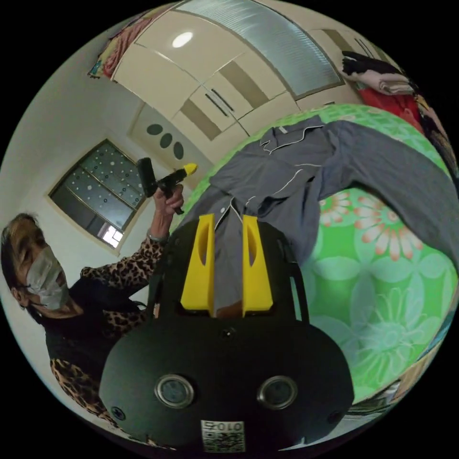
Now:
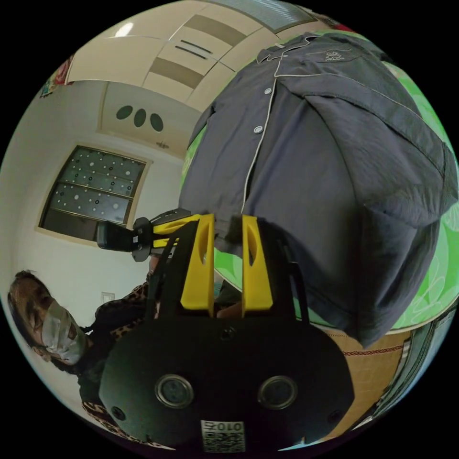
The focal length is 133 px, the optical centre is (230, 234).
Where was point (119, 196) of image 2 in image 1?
[126, 203]
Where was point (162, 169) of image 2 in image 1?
hidden
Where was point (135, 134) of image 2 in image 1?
[158, 152]
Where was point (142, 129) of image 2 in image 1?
[165, 151]
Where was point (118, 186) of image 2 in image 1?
[128, 194]
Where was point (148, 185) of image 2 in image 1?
[154, 204]
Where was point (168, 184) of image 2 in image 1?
hidden
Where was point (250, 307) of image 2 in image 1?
on the gripper
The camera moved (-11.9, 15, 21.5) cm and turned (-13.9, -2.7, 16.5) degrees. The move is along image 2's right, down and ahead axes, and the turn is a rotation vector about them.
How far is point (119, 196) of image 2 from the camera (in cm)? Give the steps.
Match in image 1: (126, 203)
Lens distortion: too large to triangulate
Depth ~ 161.0 cm
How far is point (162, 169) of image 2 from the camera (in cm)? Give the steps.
Match in image 1: hidden, so can't triangulate
Depth ~ 205.1 cm
